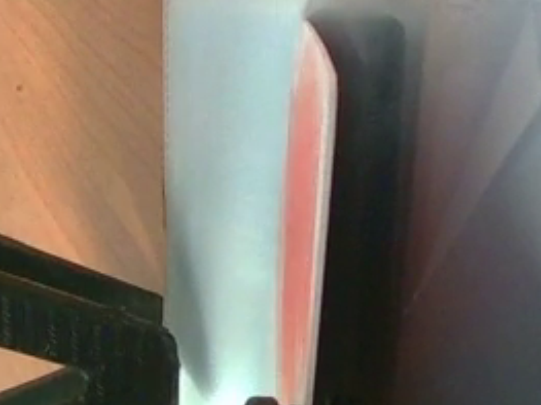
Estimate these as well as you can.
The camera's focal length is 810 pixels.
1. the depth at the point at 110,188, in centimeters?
21.0 centimeters
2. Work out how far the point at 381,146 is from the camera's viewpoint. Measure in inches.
4.0 inches
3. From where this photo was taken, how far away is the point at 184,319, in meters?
0.147 meters
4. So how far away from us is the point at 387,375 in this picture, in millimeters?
104 millimeters
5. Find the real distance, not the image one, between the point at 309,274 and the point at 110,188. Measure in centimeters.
11.6 centimeters
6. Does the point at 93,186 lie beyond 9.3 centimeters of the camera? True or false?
True
